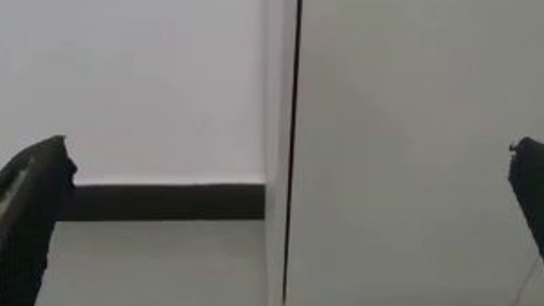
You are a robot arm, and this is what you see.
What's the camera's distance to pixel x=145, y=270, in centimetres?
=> From the viewpoint of this photo, pixel x=145, y=270 is 69.8 centimetres away.
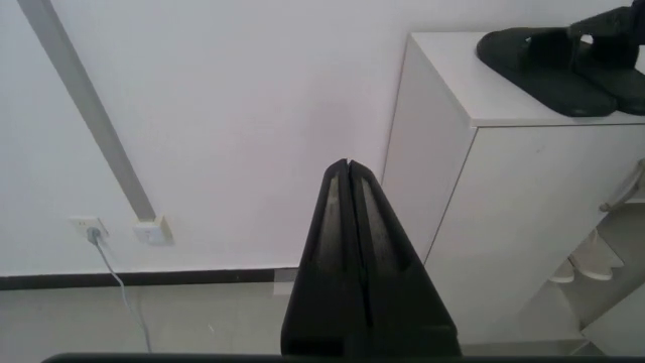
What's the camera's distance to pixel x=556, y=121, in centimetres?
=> From the viewpoint of this photo, pixel x=556, y=121 is 28.9 centimetres away.
